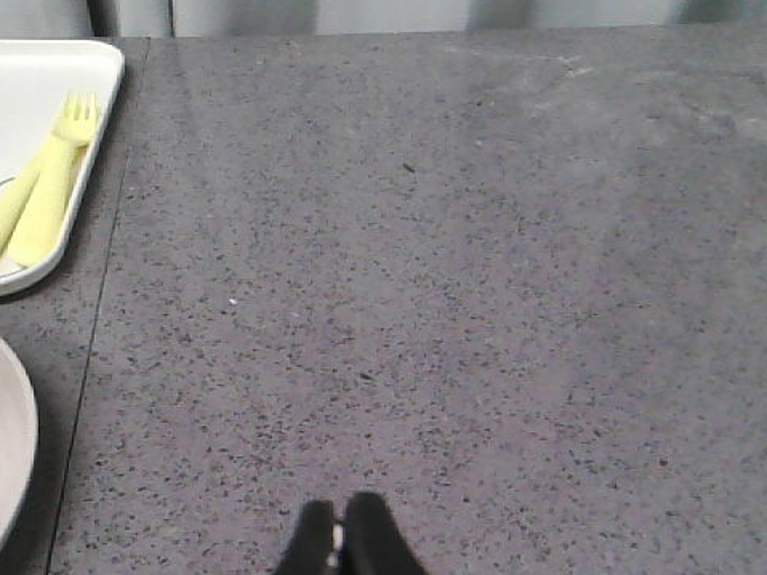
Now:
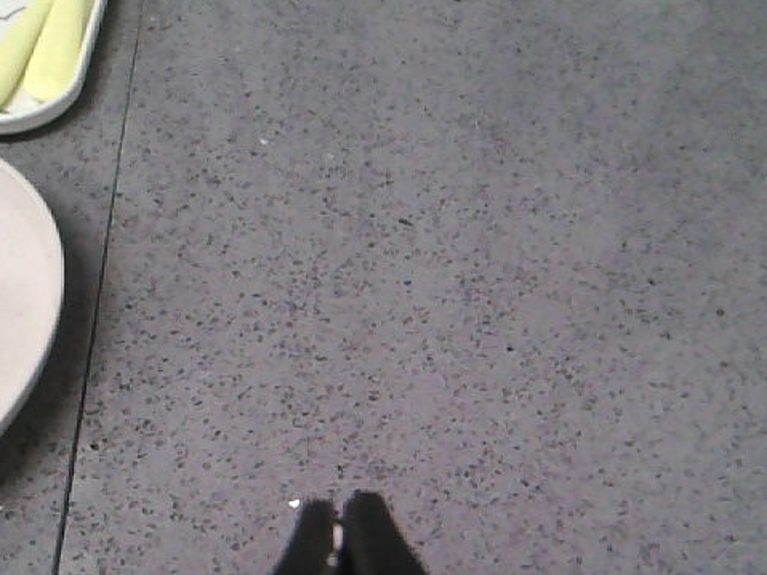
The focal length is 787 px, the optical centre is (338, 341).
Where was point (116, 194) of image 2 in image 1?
[91, 353]
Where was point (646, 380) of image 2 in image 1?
[596, 530]
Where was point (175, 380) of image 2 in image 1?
[141, 537]
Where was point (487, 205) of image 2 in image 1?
[442, 360]
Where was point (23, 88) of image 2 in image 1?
[7, 254]
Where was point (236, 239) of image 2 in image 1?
[205, 395]
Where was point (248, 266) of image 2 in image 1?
[216, 421]
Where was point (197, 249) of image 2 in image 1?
[167, 405]
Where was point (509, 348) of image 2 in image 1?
[466, 499]
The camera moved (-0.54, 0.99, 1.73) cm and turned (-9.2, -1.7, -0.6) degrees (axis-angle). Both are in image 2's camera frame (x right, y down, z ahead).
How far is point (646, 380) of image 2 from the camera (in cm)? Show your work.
In image 1: (596, 530)
Lens distortion: small
Corrected for the turn = (596, 530) rotated by (9.2, 1.7, 0.6) degrees = (614, 404)
Parallax in x = 614 - 646 = -32 px
Pixels from centre = 614 - 338 = 276 px
Depth = (focal length * move right - pixels from centre * move ahead) / parallax = (787 * (-0.54) - 276 * 1.73) / (-32) = (-424.98 - 477.48) / (-32) = -902.46 / (-32) = 28.2 cm
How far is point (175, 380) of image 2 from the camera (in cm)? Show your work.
In image 1: (141, 537)
Lens distortion: small
Corrected for the turn = (141, 537) rotated by (9.2, 1.7, 0.6) degrees = (169, 404)
Parallax in y = 404 - 380 = 24 px
Pixels from centre = 404 - 341 = 63 px
Depth = (focal length * move down - pixels from centre * move ahead) / parallax = (787 * 0.99 - 63 * 1.73) / 24 = (779.13 - 108.99) / 24 = 670.14 / 24 = 27.9 cm
